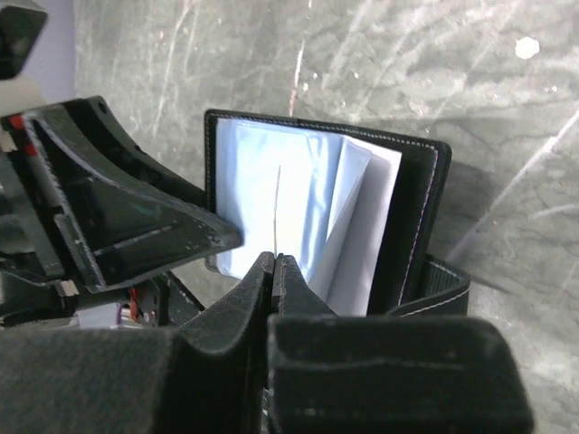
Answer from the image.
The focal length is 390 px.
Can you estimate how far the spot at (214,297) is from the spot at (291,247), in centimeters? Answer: 13.6 cm
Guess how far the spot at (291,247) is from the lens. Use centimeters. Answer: 21.2 cm
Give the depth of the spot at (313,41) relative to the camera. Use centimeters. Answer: 21.0 cm
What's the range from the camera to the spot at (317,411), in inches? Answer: 1.1 in
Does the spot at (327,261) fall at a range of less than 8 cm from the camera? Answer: No
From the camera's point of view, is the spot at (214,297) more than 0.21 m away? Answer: Yes
